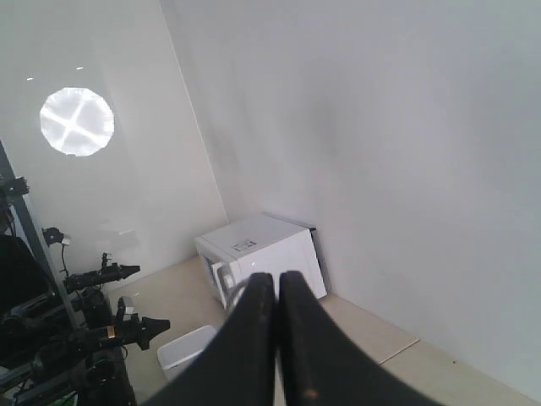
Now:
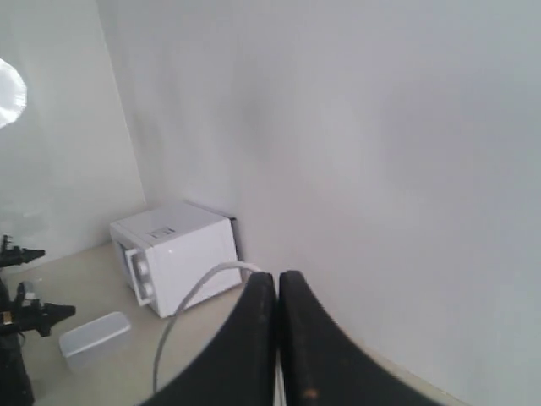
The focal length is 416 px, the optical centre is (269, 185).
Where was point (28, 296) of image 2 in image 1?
[128, 310]
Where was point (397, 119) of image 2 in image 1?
[489, 112]
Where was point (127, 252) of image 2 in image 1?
[213, 266]
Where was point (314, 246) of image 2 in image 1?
[401, 254]
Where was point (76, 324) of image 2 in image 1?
[171, 337]
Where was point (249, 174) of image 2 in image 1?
[327, 183]
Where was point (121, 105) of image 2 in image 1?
[198, 125]
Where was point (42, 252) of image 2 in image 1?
[138, 268]
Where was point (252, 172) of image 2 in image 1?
[329, 180]
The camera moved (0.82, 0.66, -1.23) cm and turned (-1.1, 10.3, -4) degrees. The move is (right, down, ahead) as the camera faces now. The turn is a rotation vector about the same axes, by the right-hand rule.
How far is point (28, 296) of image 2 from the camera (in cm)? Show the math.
In image 1: (128, 310)
Lens distortion: small
Corrected for the turn = (128, 310) rotated by (1.1, -10.3, 4) degrees = (30, 298)
Parallax in x = 30 - 28 = 2 px, too small to triangulate
Depth ~ 107.8 cm
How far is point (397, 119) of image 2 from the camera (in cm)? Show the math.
In image 1: (489, 112)
Lens distortion: small
Corrected for the turn = (489, 112) rotated by (1.1, -10.3, 4) degrees = (406, 121)
Parallax in x = 406 - 397 = 9 px, too small to triangulate
Depth ~ 74.0 cm
